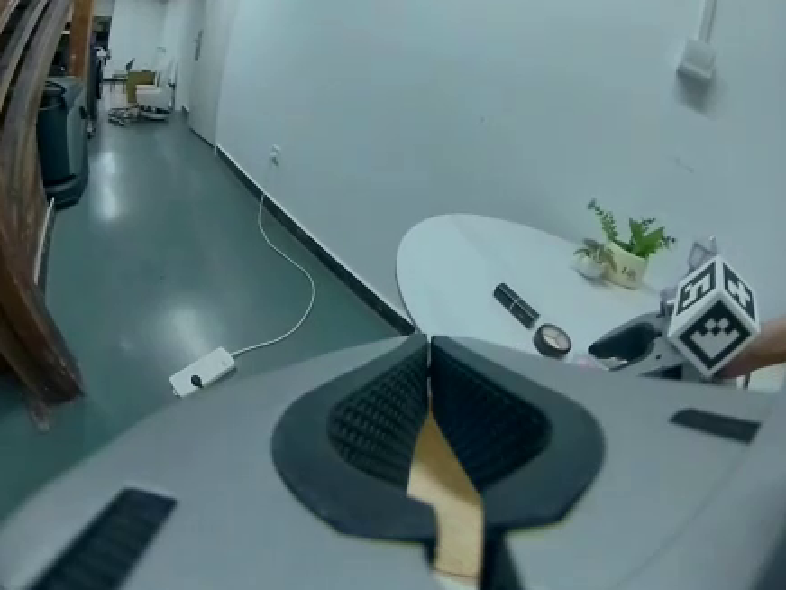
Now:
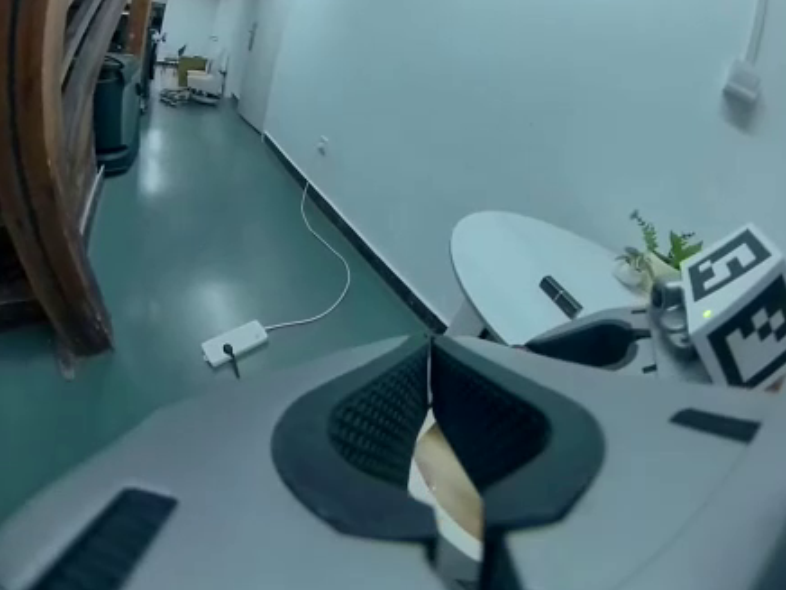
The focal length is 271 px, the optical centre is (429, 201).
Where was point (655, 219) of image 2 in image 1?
[613, 207]
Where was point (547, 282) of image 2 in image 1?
[500, 290]
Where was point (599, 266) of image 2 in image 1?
[561, 263]
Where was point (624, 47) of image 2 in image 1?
[572, 35]
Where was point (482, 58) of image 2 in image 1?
[429, 55]
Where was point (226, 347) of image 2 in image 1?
[194, 379]
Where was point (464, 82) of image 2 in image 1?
[412, 80]
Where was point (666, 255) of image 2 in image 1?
[627, 243]
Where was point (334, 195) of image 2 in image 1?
[292, 206]
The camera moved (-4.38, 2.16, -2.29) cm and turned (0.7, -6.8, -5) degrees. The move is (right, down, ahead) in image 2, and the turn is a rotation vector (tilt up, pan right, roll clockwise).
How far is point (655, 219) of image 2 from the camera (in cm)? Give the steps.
Match in image 1: (613, 207)
Lens distortion: too large to triangulate
Estimated depth ≈ 63.8 cm
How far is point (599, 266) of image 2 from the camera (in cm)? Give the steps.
Match in image 1: (561, 263)
Lens distortion: too large to triangulate
Estimated depth ≈ 56.3 cm
